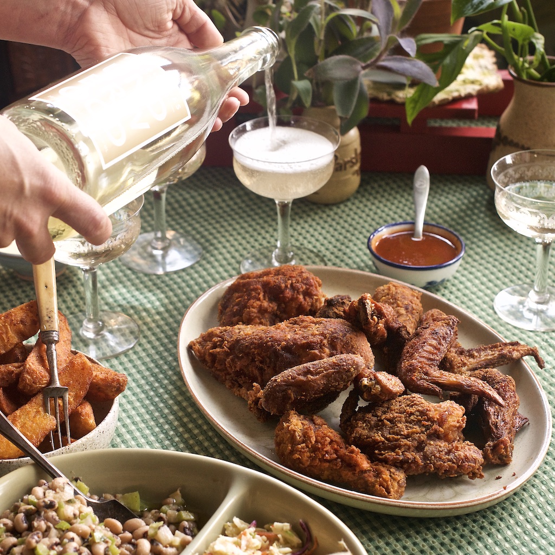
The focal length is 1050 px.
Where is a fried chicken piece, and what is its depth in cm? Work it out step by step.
Position in the image: (275, 349)
Edge pixels: (199, 359), (365, 337)
Size in pixels = √((365 − 199)² + (359 − 337)²) = 167 px
True size ≈ 14.9 cm
Distance from the camera = focal length × true size ÷ size in pixels = 1050 × 14.9 ÷ 167 = 93.7 cm
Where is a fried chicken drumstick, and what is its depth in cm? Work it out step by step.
Position in the image: (332, 457)
Edge pixels: (276, 428), (403, 492)
Size in pixels = √((403 − 276)² + (492 − 428)²) = 142 px
True size ≈ 11.4 cm
Distance from the camera = focal length × true size ÷ size in pixels = 1050 × 11.4 ÷ 142 = 84.3 cm
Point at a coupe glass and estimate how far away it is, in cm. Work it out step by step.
Position in the image: (88, 258)
Edge pixels: (96, 359), (115, 212)
Size in pixels = √((115 − 96)² + (359 − 212)²) = 148 px
True size ≈ 14.4 cm
Distance from the camera = focal length × true size ÷ size in pixels = 1050 × 14.4 ÷ 148 = 102.2 cm
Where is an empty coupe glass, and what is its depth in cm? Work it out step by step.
Position in the image: (162, 238)
Edge pixels: (154, 273), (185, 148)
Size in pixels = √((185 − 154)² + (273 − 148)²) = 129 px
True size ≈ 14.5 cm
Distance from the camera = focal length × true size ÷ size in pixels = 1050 × 14.5 ÷ 129 = 118.0 cm
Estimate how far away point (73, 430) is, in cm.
85.5
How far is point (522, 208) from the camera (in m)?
1.033
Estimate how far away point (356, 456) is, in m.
0.837
